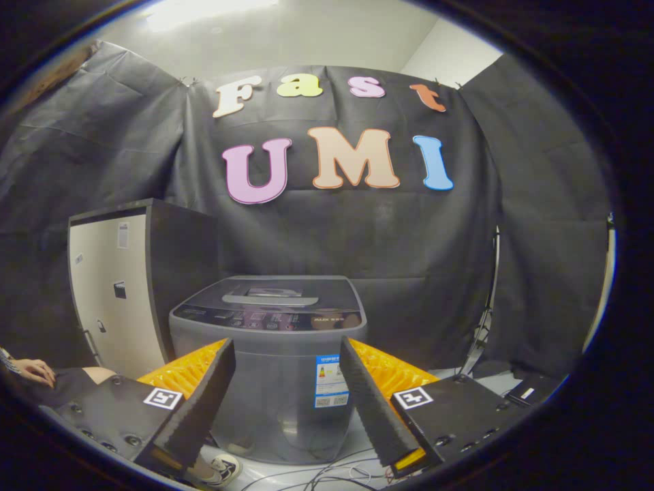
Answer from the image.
Prompt: Find the small grey top-loading washing machine. Give the pixel, then the depth in centimetres.
Response: 272,368, 30.7 cm

Prompt: how far is it point 373,328 to point 255,169
Give it in centimetres. Leave out the unit.
Response: 85.7

Prompt: How far from point 231,205 is point 439,337 in centimetres? Leave out the unit.
Response: 112.7

